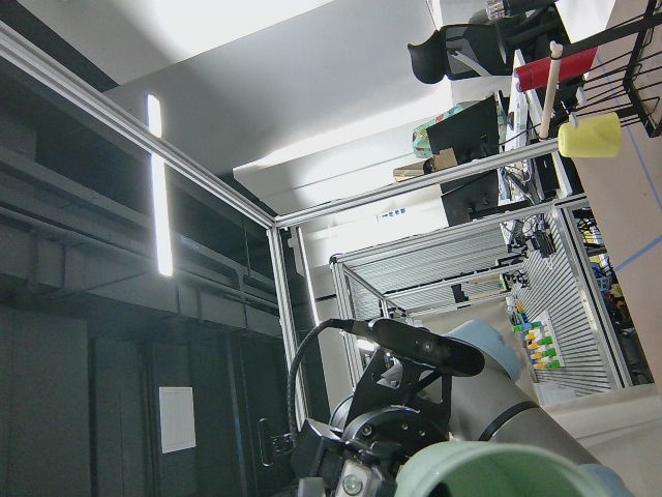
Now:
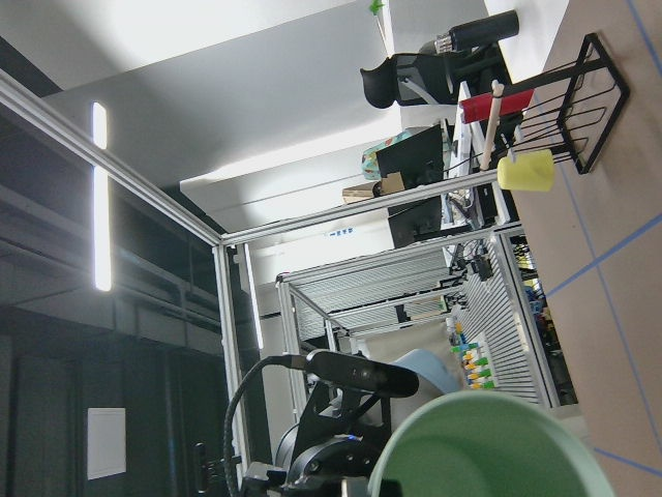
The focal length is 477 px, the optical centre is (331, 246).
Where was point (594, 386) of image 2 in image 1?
out of view
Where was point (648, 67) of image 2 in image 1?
out of view
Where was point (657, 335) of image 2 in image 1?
out of view
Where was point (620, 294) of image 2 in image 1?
out of view
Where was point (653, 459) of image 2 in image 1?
out of view
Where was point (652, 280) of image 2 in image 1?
out of view
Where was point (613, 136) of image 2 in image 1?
out of view
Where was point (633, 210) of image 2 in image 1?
out of view
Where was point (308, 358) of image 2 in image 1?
moved
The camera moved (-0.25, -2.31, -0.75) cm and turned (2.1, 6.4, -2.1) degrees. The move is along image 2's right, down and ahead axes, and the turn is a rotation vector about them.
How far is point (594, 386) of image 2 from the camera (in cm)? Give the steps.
Same point in image 1: out of view, so can't triangulate
Estimated depth ≈ 91.7 cm
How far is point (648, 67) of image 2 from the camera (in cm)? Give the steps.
Same point in image 1: out of view, so can't triangulate
Estimated depth ≈ 58.1 cm
